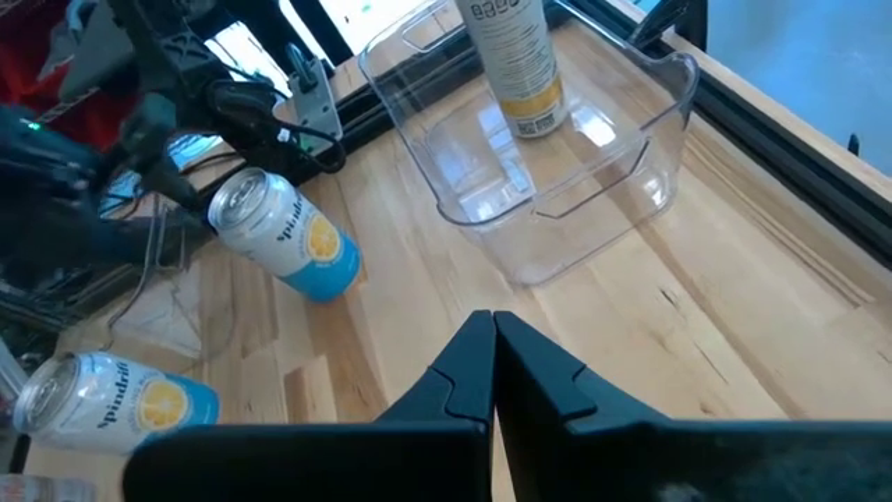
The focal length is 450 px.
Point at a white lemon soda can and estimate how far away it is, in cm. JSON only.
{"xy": [506, 23], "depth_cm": 31.9}
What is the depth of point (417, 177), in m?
0.450
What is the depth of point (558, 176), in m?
0.383
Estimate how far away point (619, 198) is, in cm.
29.5
